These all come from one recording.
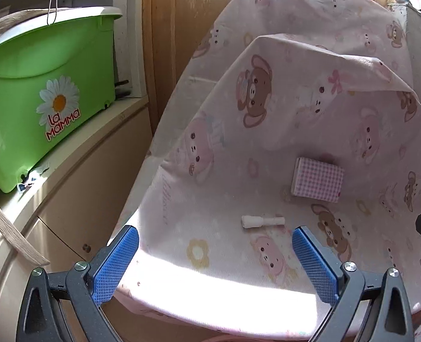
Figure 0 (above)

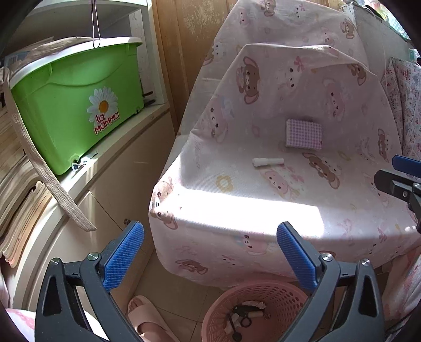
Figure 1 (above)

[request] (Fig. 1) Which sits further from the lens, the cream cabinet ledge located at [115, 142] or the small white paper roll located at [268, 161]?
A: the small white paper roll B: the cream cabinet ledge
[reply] B
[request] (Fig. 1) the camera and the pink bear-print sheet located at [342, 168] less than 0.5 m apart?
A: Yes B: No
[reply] A
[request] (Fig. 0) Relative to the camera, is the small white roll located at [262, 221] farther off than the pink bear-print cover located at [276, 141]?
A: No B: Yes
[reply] A
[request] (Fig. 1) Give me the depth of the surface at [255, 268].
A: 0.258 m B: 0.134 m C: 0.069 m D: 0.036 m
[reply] A
